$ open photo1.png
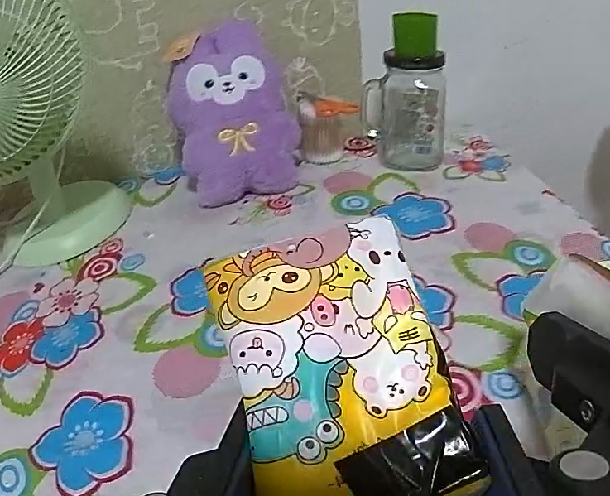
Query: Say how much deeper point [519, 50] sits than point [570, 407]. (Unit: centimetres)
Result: 59.0 cm
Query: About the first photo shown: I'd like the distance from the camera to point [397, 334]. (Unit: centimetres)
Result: 11.0 cm
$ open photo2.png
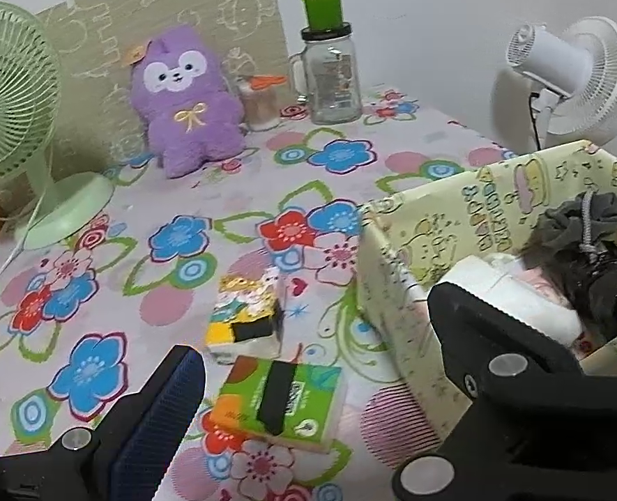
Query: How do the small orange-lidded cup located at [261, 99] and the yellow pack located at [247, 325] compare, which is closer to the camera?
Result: The yellow pack
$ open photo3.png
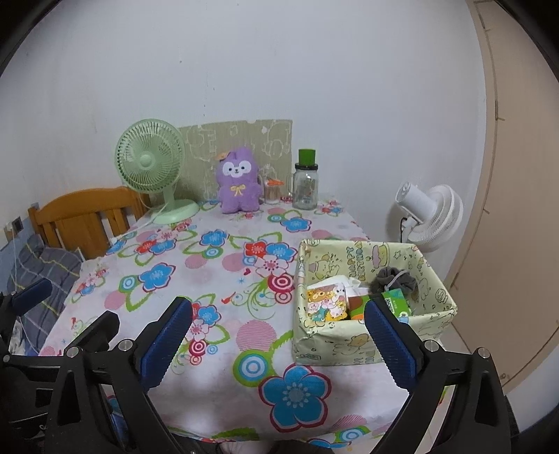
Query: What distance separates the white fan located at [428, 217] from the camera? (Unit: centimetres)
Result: 65.4 cm
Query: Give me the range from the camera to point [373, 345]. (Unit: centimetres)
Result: 19.1 cm
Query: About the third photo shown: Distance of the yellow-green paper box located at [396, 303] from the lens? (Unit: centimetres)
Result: 21.8 cm
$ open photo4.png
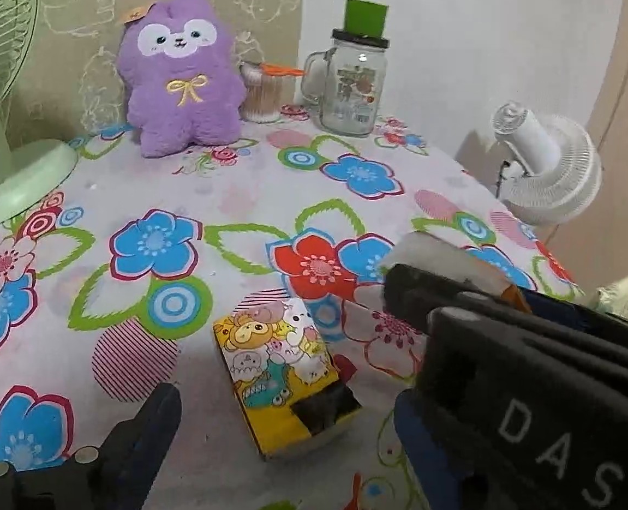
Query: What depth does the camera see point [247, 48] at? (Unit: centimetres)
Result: 41.6 cm
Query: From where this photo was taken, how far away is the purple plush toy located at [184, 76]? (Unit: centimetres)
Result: 30.1 cm
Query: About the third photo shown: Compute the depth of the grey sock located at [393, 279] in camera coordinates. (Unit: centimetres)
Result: 27.2 cm
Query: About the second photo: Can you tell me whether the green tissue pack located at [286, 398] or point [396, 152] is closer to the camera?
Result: The green tissue pack located at [286, 398]
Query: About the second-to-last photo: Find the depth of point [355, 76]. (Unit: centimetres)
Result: 56.8 cm
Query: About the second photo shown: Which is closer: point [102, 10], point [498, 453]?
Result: Point [498, 453]
